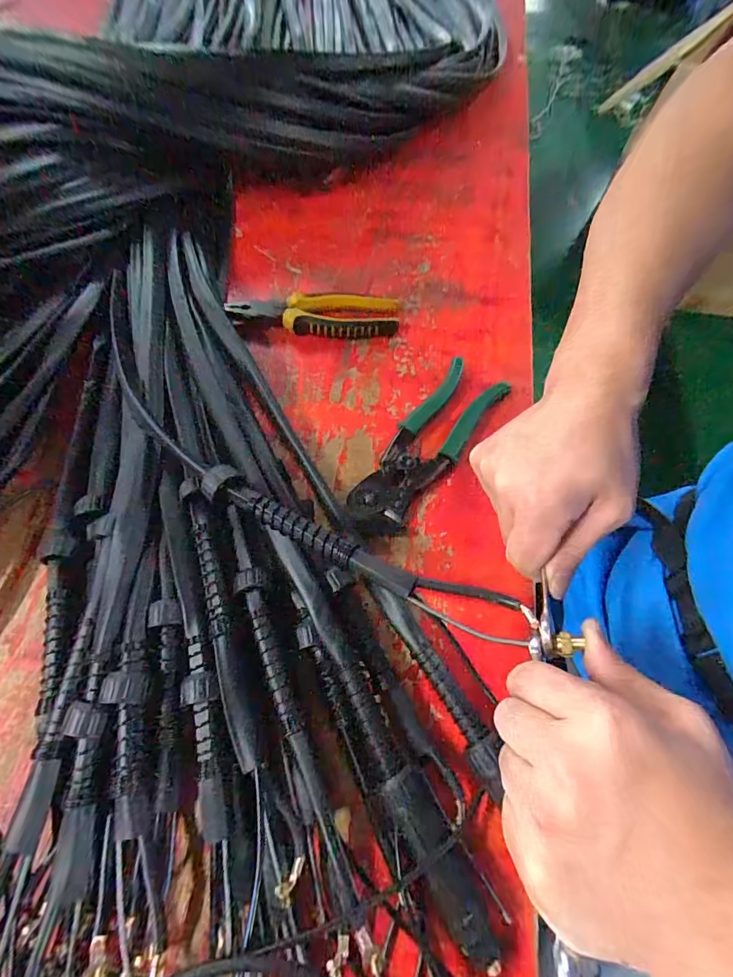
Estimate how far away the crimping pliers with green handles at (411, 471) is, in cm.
42.9
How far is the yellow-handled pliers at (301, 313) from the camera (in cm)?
49.3
